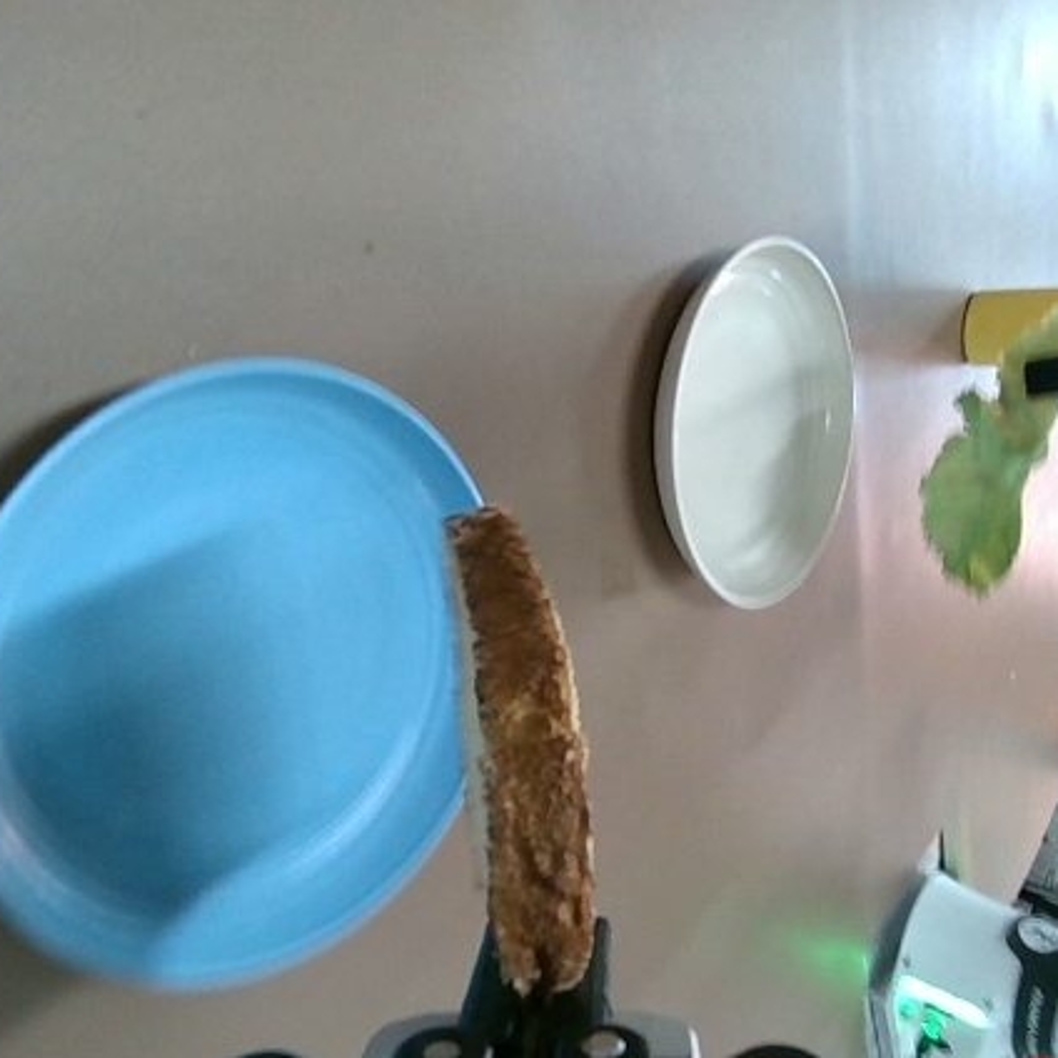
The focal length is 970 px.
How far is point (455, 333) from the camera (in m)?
0.384
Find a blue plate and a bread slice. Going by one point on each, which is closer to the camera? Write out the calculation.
Blue plate: pixel (198, 754), depth ≈ 31.5 cm
Bread slice: pixel (520, 709), depth ≈ 13.4 cm
Depths: 13.4 < 31.5
Answer: bread slice
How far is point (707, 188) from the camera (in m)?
0.505
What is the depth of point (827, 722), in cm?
73.3
